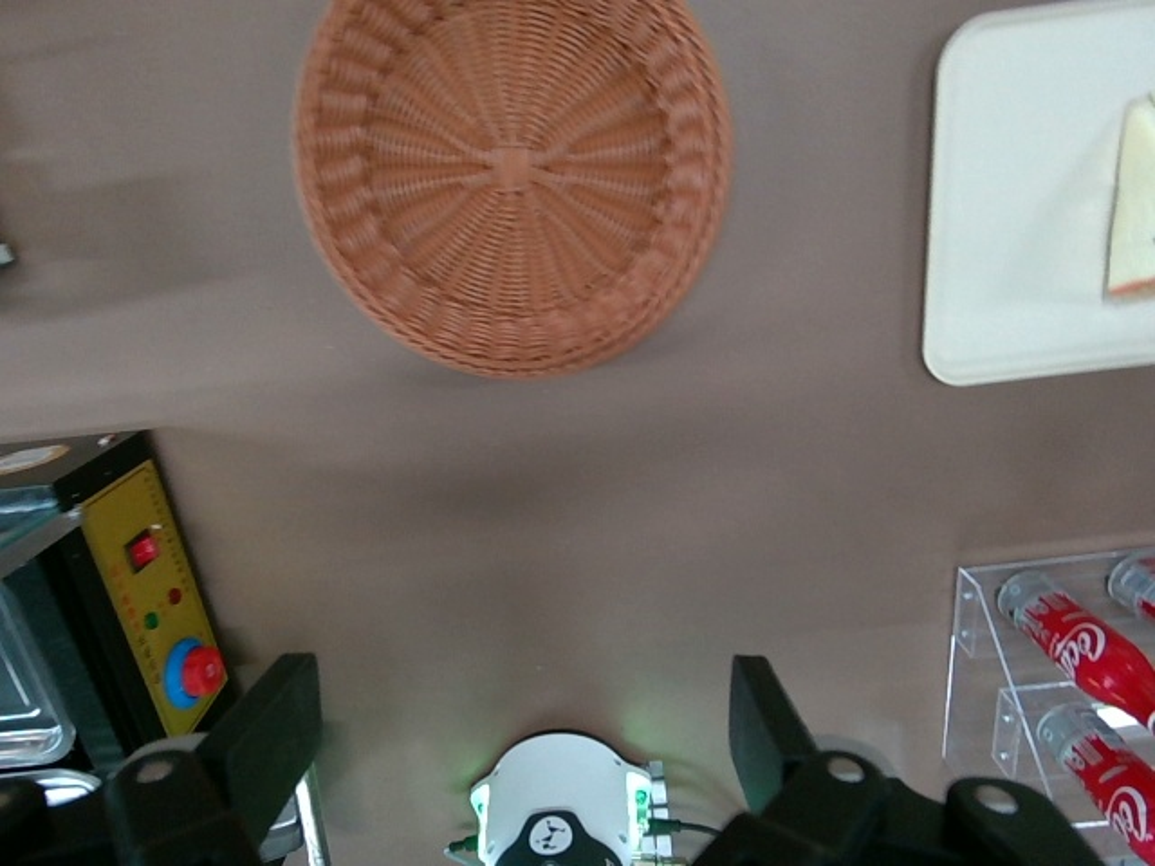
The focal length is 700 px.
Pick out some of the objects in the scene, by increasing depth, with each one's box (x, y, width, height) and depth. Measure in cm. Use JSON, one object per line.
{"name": "white rectangular plate", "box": [924, 0, 231, 386], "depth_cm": 50.3}
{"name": "round wicker basket", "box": [296, 0, 435, 377], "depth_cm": 51.1}
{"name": "black and yellow machine", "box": [0, 431, 236, 345], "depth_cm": 51.2}
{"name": "red Coca-Cola bottle", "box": [1038, 704, 117, 162], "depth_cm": 51.6}
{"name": "red Coca-Cola bottle", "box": [998, 570, 157, 161], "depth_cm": 53.5}
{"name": "clear acrylic rack", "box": [944, 550, 211, 316], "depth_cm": 68.9}

